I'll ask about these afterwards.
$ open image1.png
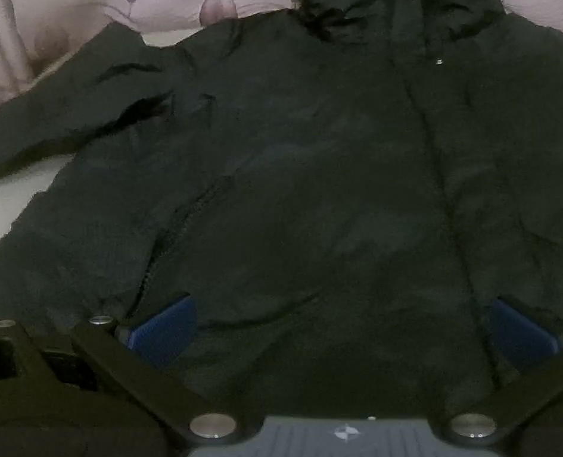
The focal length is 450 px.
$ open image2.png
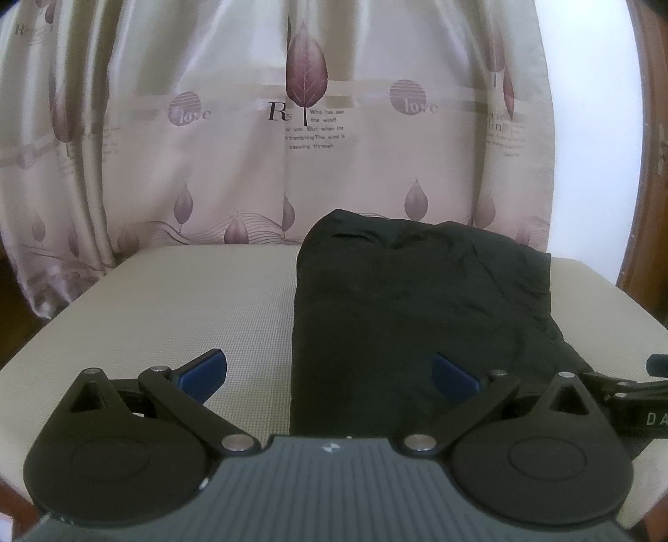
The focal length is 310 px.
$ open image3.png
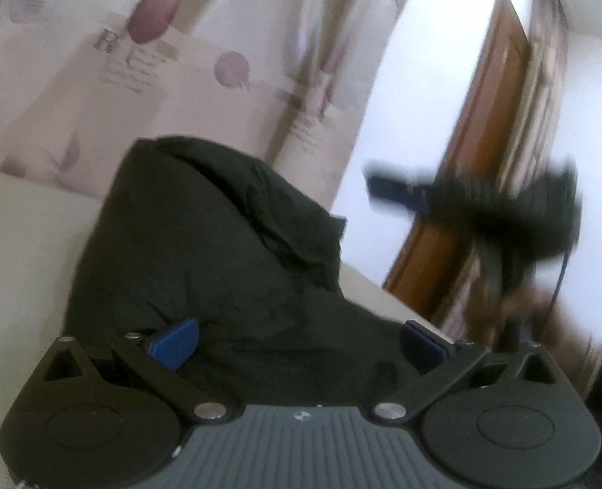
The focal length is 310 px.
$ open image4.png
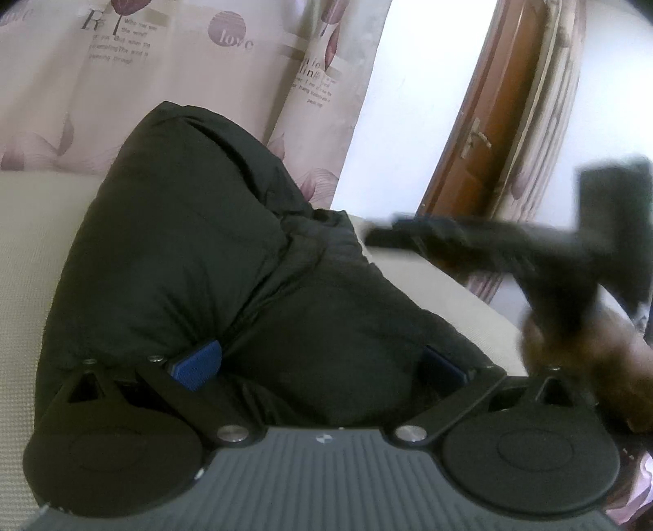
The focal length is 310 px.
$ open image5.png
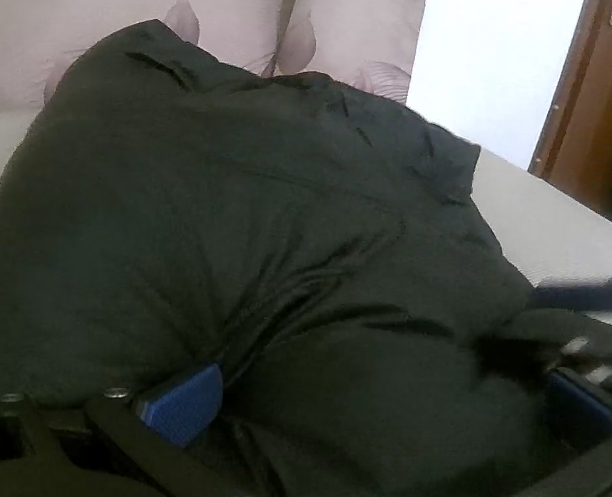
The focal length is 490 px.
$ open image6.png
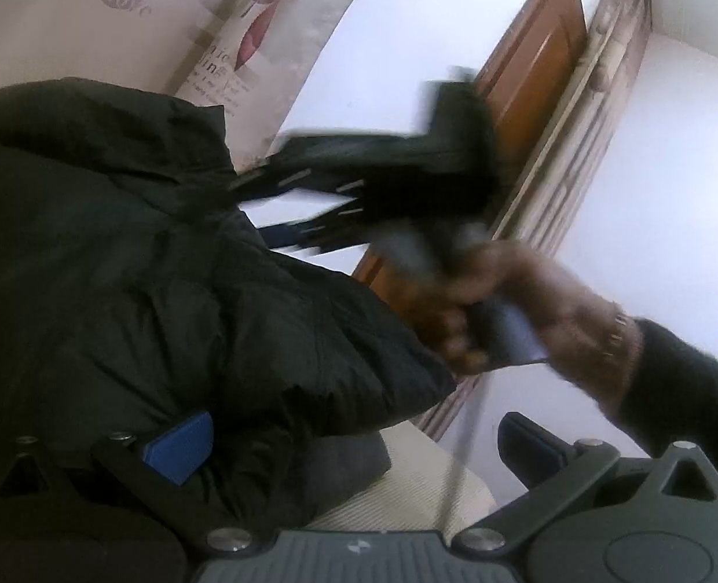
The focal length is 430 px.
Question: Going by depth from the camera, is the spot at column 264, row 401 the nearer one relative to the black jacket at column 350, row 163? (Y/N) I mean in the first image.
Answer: Y

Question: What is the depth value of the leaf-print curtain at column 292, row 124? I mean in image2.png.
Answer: 0.501m

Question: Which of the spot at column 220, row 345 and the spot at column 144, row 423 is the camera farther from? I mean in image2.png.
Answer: the spot at column 220, row 345

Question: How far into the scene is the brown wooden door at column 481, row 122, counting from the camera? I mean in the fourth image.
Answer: 0.960m

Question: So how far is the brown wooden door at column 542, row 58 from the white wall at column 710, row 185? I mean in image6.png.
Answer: 1.081m

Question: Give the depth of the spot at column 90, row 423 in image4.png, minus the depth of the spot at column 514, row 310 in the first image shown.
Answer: -0.058m

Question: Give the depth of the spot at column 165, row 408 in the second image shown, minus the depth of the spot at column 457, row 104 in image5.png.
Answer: -0.752m

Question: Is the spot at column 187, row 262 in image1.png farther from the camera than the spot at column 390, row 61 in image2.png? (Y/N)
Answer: N

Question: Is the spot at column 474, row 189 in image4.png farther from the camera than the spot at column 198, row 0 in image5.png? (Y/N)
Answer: Y

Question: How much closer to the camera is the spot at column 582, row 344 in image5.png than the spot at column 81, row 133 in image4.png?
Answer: 0.195m

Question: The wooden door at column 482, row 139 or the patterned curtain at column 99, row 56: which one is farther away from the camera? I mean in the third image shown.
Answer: the wooden door

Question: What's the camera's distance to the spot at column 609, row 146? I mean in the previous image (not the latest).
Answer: 1.076m

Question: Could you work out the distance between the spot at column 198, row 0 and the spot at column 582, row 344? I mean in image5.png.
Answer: 0.565m

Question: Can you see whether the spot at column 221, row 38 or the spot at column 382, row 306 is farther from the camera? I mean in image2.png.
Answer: the spot at column 221, row 38

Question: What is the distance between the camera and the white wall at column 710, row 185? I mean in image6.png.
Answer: 1.475m

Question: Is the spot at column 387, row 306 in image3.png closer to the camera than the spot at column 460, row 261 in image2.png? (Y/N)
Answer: N

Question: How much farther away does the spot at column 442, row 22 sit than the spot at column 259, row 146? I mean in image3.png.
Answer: 0.119m

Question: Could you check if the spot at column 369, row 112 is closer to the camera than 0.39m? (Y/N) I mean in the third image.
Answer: N

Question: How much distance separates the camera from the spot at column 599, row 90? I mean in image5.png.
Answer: 0.949m

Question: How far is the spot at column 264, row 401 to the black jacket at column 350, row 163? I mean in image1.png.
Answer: 0.169m

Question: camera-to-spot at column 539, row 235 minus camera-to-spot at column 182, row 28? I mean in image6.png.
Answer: 1.080m

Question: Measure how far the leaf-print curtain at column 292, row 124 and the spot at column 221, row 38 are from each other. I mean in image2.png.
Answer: 0.265m

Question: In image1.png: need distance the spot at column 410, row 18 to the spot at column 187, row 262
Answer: 0.378m

